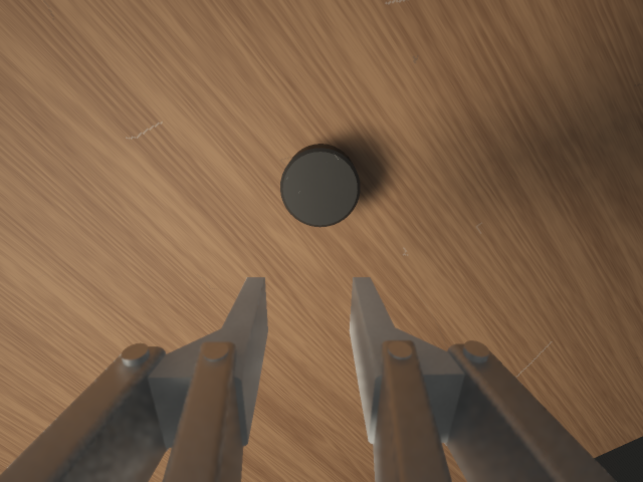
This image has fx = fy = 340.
<question>Please tell me the depth of the cylinder at pixel [319, 186] as seen from the camera. (Unit: centimetres) Round it.</question>
<answer>The depth is 15 cm.</answer>
<question>Range to the spot at [602, 34]? (Unit: centimetres) Round it.</question>
<answer>Depth: 14 cm.</answer>
<question>Give me the range from the camera to the spot at [563, 116]. (Unit: centimetres) Round it.</question>
<answer>The depth is 15 cm.</answer>
<question>which one is more distant the spot at [214, 176] or the spot at [407, 354]</question>
<answer>Farther: the spot at [214, 176]</answer>
<question>Say which is more distant from the camera: the spot at [264, 114] or the spot at [313, 308].</question>
<answer>The spot at [313, 308].</answer>
<question>Tell me the distance from the viewpoint to the spot at [18, 246]. (Unit: centimetres) Round it.</question>
<answer>18 cm.</answer>
